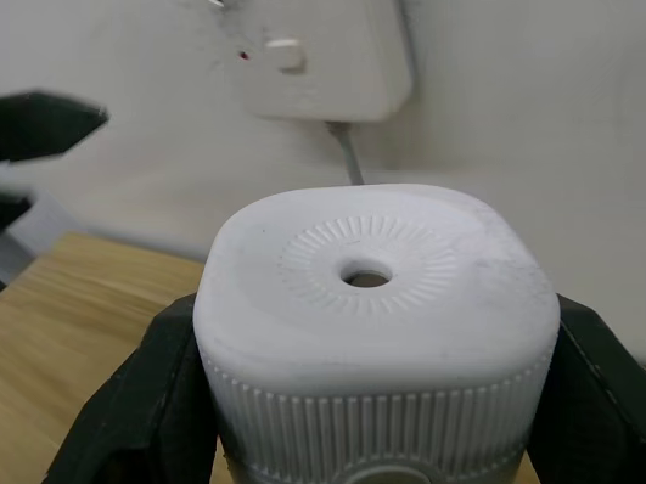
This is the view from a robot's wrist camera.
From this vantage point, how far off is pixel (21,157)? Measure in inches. roughly 6.5 in
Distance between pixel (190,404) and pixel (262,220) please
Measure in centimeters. roughly 3.9 cm
